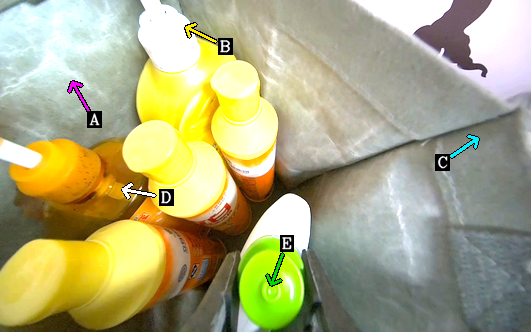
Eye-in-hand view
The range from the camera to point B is 13cm.
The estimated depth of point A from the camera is 13cm.
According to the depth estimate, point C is 7cm from the camera.
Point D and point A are 8cm apart.
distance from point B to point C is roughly 17cm
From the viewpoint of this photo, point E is 7cm away.
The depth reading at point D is 14cm.
